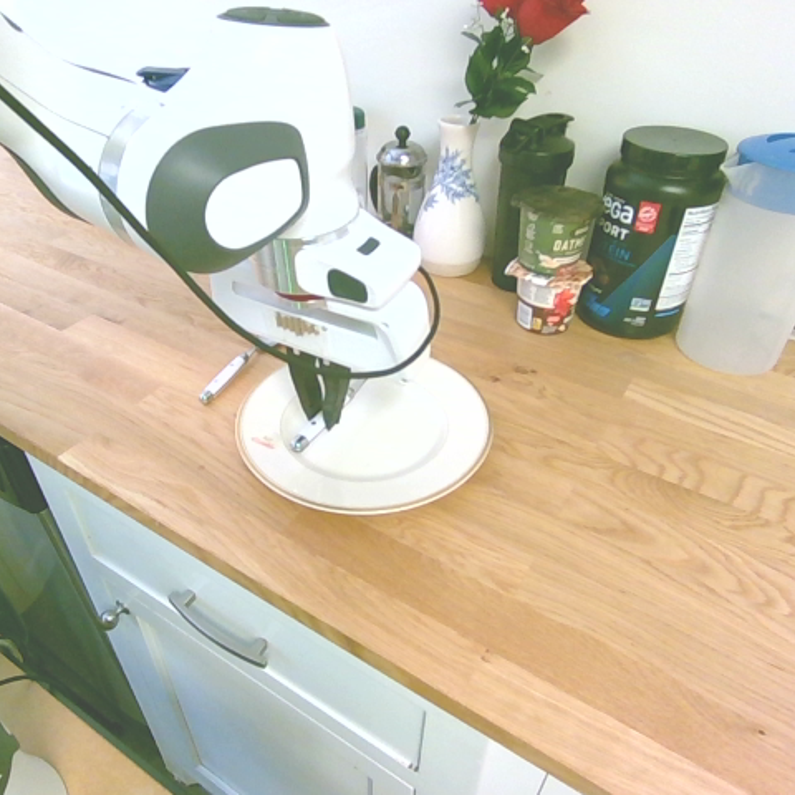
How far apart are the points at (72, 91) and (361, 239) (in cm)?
20.5
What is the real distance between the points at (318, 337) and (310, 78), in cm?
20.1
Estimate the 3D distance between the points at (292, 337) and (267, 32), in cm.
23.9
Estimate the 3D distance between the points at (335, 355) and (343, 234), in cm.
10.8
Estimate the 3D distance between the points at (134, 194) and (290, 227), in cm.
9.3
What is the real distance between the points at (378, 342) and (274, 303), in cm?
10.0
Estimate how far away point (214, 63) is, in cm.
37.3
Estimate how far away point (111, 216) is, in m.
0.390
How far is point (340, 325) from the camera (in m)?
0.513
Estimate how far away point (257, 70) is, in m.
0.373
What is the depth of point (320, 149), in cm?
41.7
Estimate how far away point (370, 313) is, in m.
0.475
